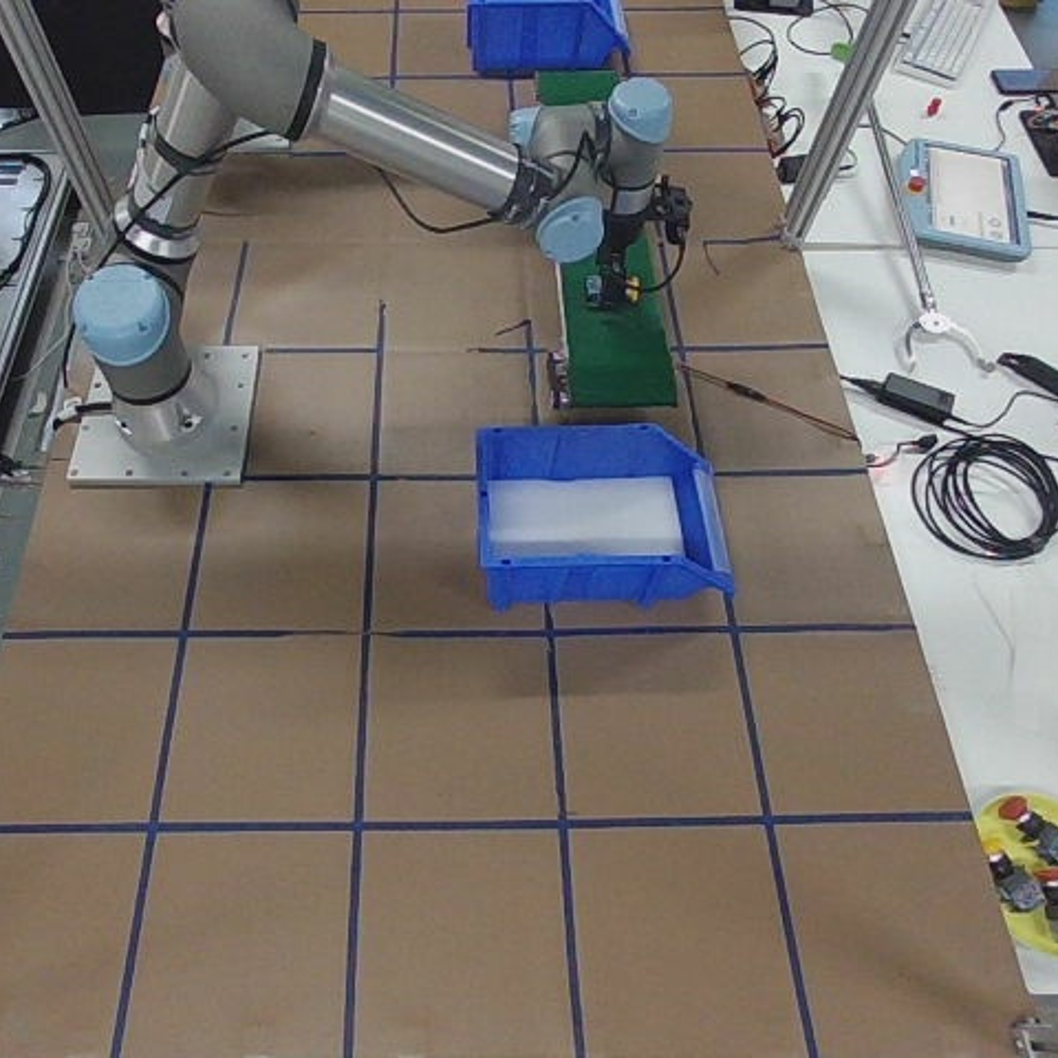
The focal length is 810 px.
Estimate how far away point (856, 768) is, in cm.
97.3
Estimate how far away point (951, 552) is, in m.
1.193
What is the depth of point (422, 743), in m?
0.993
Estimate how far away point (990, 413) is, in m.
1.319
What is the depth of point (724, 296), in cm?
135.1
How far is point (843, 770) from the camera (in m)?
0.971
